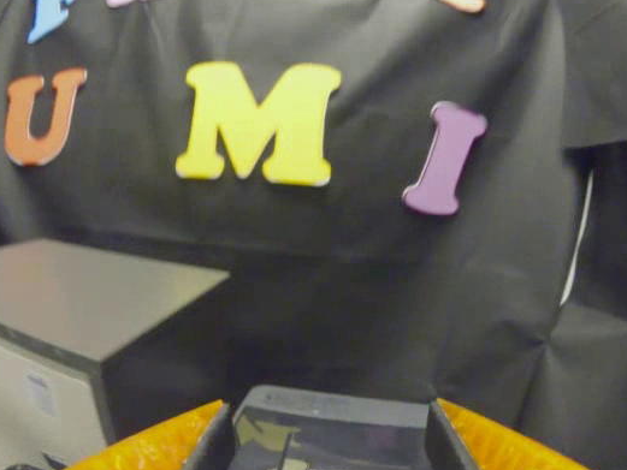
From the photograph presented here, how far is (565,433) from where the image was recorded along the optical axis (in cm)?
60.4

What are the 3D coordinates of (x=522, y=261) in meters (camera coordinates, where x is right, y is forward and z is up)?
(0.496, 0.825, -0.066)

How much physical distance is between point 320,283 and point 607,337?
0.687 m

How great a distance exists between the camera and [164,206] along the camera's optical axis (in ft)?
3.115

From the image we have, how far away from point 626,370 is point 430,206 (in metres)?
0.626

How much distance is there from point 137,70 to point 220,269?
687 millimetres

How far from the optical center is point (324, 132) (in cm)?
88.7

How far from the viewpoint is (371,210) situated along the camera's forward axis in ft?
2.971

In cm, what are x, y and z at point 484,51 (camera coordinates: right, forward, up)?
(42.4, 81.9, 55.5)

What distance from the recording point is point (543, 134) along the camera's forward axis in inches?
31.22

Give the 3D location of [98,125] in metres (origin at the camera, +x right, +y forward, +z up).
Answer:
(-0.616, 0.939, 0.365)

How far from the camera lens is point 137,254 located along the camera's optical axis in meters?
0.976

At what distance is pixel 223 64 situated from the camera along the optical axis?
0.882 metres

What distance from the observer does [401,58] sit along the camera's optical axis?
2.751ft

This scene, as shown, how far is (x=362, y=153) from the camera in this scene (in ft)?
2.917

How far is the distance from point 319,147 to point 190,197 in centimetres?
34.7

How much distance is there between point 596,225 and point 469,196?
32.8cm

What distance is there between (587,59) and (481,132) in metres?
0.367
